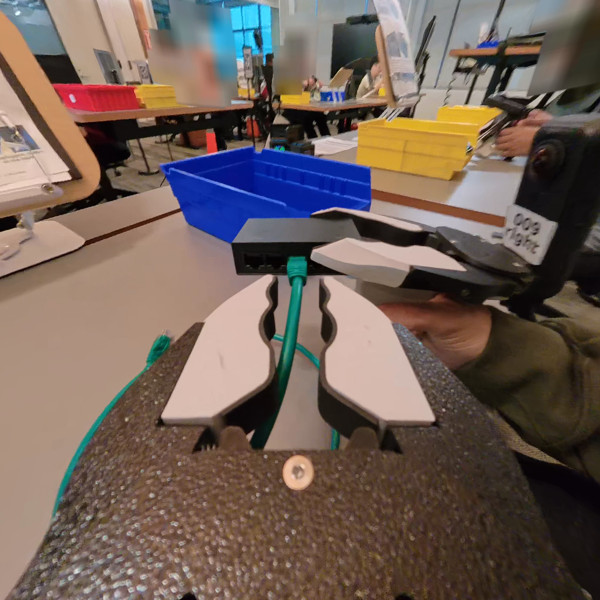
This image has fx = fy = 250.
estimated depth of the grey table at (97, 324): 11.2 in
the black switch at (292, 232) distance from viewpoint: 6.6 in
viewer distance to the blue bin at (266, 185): 21.8 in
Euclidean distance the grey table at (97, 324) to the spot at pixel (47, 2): 327.3 in
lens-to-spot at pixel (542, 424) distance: 7.1 in
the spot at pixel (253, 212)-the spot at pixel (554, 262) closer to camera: the spot at pixel (554, 262)
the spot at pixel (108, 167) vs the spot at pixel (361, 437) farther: the spot at pixel (108, 167)
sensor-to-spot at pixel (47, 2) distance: 183.0 in
